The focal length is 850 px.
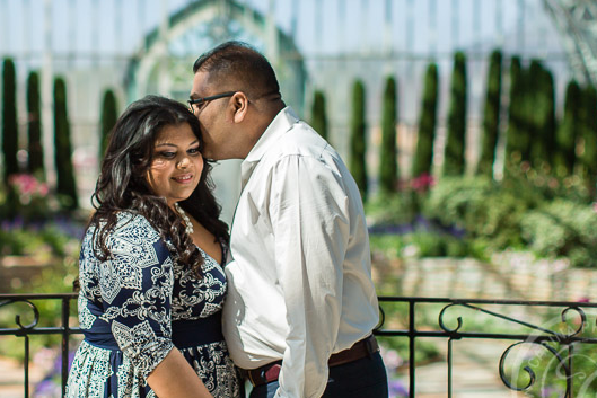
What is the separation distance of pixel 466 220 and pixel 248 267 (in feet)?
44.2

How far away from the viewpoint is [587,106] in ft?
59.0

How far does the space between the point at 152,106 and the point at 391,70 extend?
60.1ft

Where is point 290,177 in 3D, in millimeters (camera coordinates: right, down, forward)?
(-21, -53, 2081)

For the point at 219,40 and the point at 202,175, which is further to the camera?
the point at 219,40

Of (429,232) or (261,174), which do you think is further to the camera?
(429,232)

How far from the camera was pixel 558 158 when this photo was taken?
703 inches

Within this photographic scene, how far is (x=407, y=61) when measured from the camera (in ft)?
65.8

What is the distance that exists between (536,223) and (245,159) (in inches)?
458

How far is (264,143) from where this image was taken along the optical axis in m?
2.24

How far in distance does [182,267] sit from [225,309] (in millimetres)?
217

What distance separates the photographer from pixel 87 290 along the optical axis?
208 cm

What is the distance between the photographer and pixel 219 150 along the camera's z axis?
2.31 metres

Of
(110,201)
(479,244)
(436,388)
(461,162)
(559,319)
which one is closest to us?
(110,201)

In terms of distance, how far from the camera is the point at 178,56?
18.4 metres

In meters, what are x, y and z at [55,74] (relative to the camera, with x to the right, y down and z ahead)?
(-5.63, -2.88, 19.22)

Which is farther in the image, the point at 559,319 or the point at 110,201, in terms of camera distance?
the point at 559,319

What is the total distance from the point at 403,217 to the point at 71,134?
296 inches

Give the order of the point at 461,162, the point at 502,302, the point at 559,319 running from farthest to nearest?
the point at 461,162, the point at 559,319, the point at 502,302

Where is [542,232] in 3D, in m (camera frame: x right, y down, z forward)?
(3.60, 0.49, 13.09)

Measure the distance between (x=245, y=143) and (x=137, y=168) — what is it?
33cm

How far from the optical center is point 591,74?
19.9m

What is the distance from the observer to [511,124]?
59.0 feet
